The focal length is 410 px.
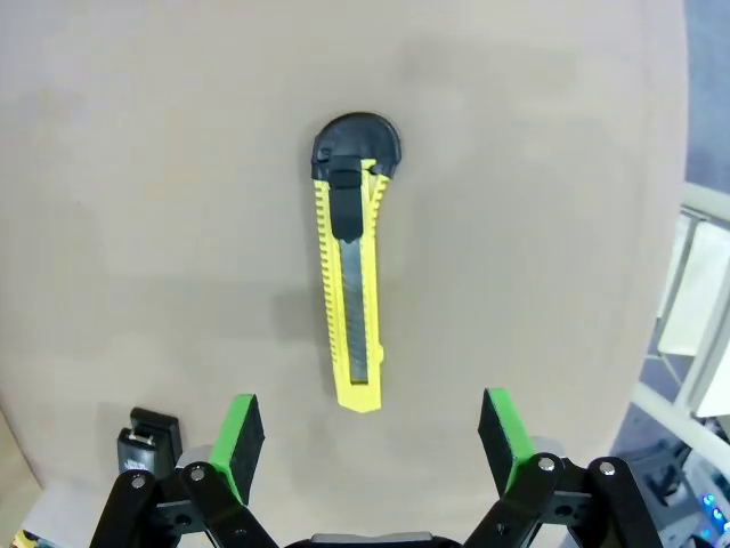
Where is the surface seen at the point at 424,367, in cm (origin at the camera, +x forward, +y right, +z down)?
(21.4, 3.1, 4.4)

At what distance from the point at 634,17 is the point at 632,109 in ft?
0.17

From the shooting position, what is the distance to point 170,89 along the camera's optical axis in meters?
0.16

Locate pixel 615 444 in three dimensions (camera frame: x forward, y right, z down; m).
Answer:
(1.355, 0.996, 0.645)

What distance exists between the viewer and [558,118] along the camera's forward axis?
0.554 ft

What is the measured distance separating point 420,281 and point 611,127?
0.12m

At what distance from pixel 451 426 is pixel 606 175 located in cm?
16.3

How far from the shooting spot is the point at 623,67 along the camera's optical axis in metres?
0.16

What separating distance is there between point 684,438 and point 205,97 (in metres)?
0.80

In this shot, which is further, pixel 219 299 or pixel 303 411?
pixel 303 411

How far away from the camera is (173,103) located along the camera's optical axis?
6.47 inches

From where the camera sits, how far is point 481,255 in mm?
192

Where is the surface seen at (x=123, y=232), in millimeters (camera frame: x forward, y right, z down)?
(186, -124, -26)

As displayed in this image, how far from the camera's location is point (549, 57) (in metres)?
0.16

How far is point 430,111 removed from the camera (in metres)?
0.17

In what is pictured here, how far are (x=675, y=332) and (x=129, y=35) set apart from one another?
3.286 feet

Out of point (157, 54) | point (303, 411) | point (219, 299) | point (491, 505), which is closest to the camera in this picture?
point (157, 54)

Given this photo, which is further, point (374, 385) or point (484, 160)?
point (374, 385)

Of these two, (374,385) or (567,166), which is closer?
(567,166)

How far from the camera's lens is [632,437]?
1.35 m

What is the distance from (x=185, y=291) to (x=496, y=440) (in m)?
0.16

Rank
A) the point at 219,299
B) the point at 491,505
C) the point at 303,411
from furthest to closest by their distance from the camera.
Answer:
the point at 491,505 → the point at 303,411 → the point at 219,299

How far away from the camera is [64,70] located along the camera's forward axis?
0.15 m
